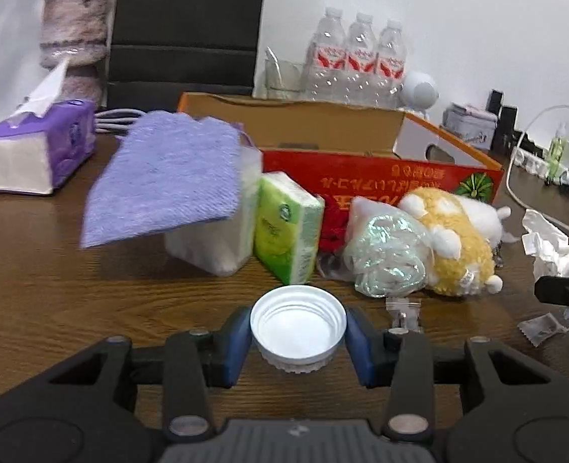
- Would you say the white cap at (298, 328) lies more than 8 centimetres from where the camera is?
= yes
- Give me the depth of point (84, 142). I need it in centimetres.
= 38.1
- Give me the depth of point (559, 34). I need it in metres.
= 0.665
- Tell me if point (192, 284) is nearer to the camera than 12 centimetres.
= no
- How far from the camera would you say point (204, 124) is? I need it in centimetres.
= 25.3
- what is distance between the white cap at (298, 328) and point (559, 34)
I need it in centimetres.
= 101.9
